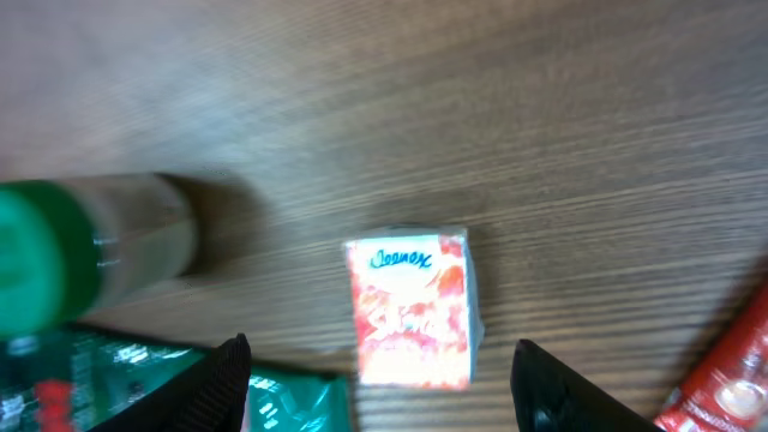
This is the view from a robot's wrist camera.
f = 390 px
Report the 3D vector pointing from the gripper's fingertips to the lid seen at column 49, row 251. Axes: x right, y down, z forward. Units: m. -0.134, -0.020, 0.062
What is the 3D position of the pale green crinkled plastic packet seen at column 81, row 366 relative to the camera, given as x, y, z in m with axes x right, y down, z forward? -0.207, 0.105, 0.266
